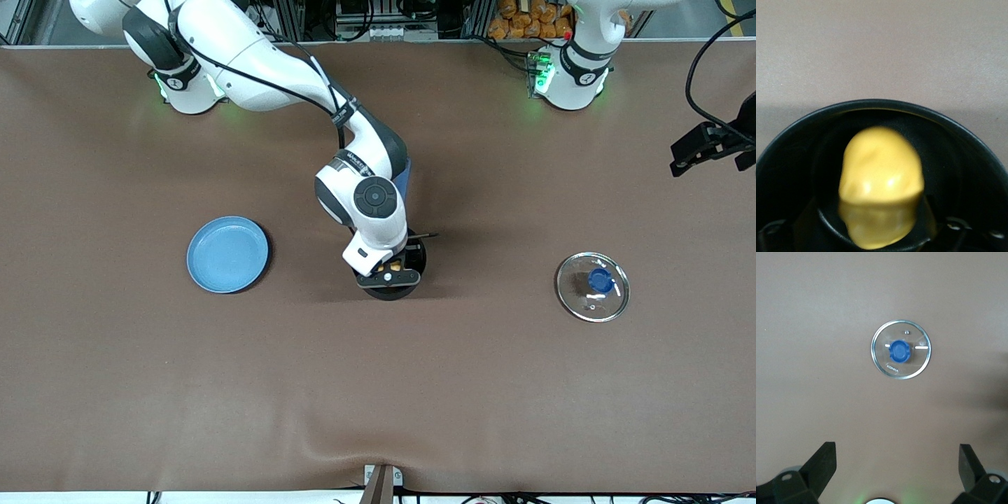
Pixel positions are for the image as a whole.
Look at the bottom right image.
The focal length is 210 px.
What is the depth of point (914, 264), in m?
0.569
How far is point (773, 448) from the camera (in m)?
0.685
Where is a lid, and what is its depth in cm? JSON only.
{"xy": [900, 349], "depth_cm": 55.9}
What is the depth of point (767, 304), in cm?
59.9
